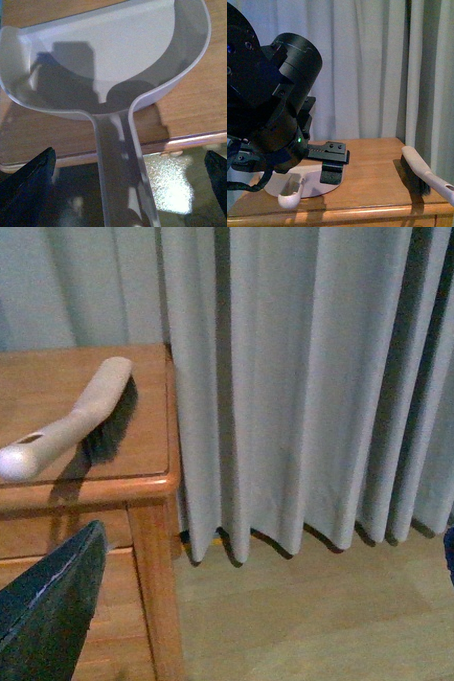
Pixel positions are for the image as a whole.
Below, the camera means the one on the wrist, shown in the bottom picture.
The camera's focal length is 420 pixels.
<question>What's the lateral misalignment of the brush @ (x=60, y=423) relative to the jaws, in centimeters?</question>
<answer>Looks like 14.2 cm to the left.</answer>
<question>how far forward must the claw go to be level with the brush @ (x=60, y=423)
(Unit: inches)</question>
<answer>That'd be 7.9 in.</answer>
